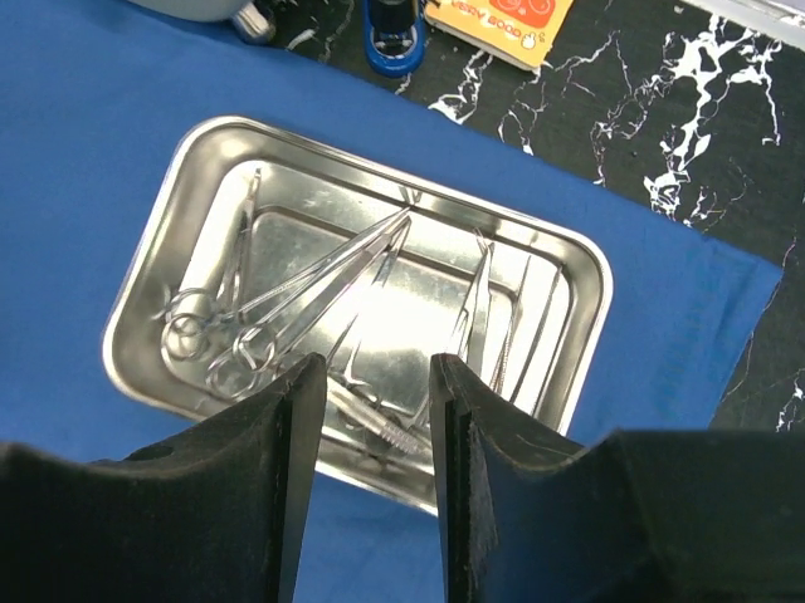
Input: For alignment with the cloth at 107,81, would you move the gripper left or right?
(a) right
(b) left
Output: b
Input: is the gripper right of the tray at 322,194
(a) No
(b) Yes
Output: b
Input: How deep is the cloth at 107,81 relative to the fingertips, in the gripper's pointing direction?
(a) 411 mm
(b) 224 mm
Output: b
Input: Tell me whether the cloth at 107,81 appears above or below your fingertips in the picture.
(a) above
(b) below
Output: a
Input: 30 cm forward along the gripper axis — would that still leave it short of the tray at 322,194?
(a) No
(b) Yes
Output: a
